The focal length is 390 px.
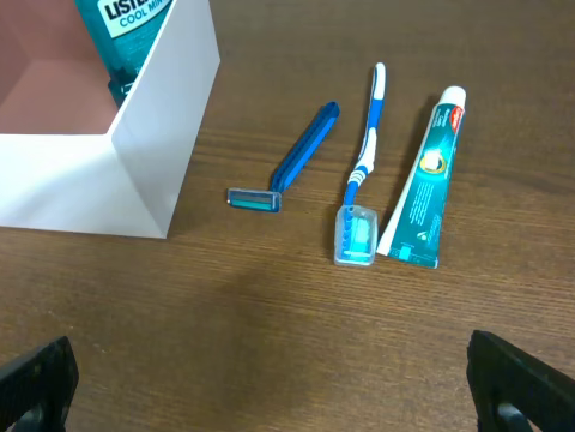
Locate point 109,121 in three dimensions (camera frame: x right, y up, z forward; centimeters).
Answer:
(-14.8, 7.8, 31.3)

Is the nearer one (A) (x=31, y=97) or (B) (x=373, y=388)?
(B) (x=373, y=388)

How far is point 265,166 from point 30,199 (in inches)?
6.01

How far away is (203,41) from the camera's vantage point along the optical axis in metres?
0.297

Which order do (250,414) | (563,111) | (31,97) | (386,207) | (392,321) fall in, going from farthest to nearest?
(31,97) > (563,111) > (386,207) > (392,321) > (250,414)

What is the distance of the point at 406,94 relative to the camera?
32.0cm

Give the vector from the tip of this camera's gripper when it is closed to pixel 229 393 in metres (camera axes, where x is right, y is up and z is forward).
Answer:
(-0.023, -0.056, 0.103)

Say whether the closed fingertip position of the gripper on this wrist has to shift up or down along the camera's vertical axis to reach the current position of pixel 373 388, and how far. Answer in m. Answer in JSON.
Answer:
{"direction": "down", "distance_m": 0.052}

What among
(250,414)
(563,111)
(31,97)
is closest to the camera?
(250,414)

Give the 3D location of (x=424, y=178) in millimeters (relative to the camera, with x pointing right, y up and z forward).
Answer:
(86, 24, 250)

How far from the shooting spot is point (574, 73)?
0.326 m

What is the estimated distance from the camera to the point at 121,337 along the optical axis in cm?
21.4

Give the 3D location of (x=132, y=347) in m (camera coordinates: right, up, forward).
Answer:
(-0.087, -0.073, 0.211)

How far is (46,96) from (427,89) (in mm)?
333

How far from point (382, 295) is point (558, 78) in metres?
0.245

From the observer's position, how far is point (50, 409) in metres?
0.082

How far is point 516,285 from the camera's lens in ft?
0.741

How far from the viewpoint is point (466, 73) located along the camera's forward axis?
13.03 inches

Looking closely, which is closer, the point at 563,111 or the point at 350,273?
the point at 350,273

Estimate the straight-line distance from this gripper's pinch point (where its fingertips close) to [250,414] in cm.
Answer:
11.7

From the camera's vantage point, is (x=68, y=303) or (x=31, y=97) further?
(x=31, y=97)

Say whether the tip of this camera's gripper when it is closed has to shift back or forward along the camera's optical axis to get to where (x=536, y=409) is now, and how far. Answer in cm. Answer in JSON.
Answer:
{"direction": "back", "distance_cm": 2.0}

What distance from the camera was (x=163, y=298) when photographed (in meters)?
0.227

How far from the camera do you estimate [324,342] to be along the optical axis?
0.690ft

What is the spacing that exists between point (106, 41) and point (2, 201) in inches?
4.89

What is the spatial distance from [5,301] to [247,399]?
16.2cm

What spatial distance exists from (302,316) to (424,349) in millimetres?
66
